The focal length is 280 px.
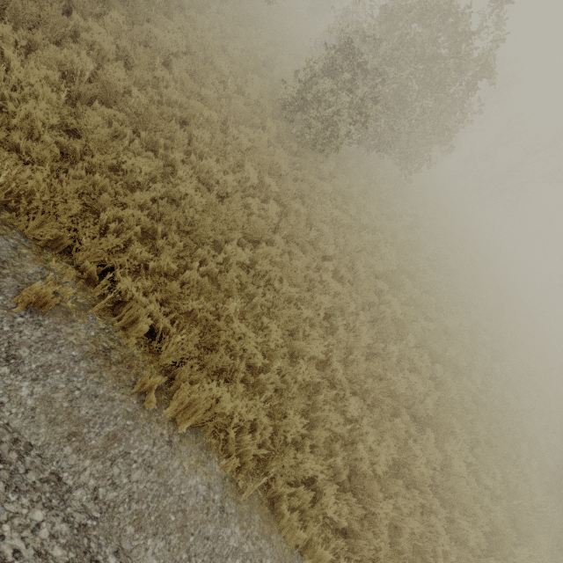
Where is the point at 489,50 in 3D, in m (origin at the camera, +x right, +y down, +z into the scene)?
(7.94, -8.81, 10.74)

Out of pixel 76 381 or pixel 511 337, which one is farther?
pixel 511 337

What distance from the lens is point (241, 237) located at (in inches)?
252

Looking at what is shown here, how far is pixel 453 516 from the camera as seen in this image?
602cm

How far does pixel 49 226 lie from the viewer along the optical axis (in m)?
3.73

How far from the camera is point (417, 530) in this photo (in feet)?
16.3

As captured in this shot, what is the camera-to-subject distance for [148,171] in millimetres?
5379

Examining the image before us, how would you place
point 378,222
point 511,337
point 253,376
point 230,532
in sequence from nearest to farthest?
point 230,532 < point 253,376 < point 378,222 < point 511,337

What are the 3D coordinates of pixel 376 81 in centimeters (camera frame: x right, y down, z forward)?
(310, -657, 923)

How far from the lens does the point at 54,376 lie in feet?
9.77

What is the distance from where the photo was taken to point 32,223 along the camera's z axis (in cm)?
368

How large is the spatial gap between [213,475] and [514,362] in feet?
58.4

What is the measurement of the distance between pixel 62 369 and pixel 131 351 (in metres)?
0.83

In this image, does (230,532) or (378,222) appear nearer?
(230,532)

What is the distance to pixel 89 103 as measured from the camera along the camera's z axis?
5.81 m

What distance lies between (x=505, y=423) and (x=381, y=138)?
1265 cm

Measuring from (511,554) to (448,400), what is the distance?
375cm

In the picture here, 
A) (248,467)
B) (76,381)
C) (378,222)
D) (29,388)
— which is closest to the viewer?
(29,388)

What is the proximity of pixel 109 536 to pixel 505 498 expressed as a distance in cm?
1043

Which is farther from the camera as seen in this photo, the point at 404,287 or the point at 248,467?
the point at 404,287

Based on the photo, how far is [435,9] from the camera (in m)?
10.5

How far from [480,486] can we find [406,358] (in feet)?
12.3
